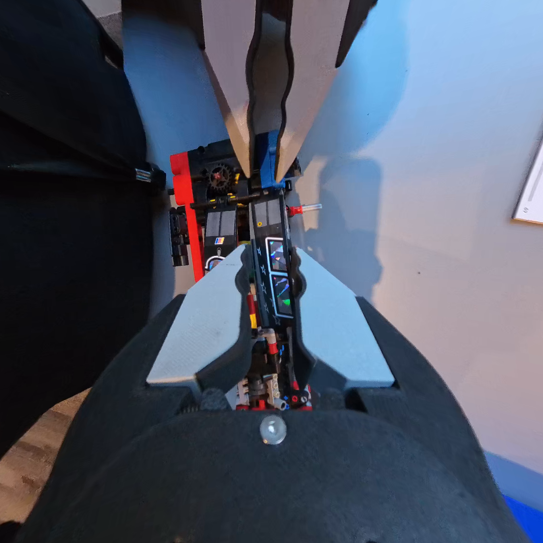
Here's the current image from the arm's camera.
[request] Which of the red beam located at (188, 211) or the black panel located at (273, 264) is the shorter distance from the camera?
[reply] The black panel
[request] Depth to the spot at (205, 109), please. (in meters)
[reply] About 0.217 meters
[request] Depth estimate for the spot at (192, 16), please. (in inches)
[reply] About 4.0 inches
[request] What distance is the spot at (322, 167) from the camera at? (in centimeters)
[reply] About 19.7 centimeters
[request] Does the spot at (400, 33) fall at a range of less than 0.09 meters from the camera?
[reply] Nope
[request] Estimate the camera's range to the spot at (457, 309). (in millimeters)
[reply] About 184 millimeters
